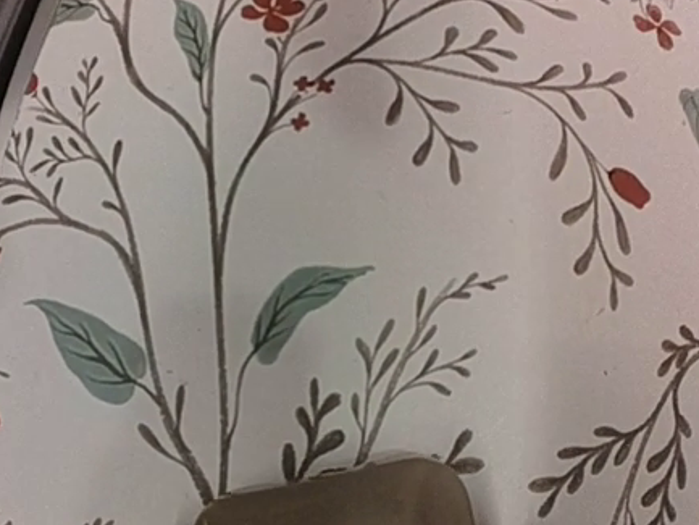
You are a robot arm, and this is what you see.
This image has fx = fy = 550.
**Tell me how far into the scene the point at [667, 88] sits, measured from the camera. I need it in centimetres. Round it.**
Relative to the camera, the point at [667, 88] sits at a depth of 12cm.

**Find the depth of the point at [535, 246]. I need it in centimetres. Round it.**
Seen from the camera, the point at [535, 246] lies at a depth of 11cm.

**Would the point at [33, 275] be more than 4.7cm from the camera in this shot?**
yes

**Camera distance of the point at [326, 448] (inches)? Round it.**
From where the picture was taken, the point at [326, 448] is about 4in away.

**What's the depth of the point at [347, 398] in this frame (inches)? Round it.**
In camera coordinates, the point at [347, 398] has a depth of 4in.

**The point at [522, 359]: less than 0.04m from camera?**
no

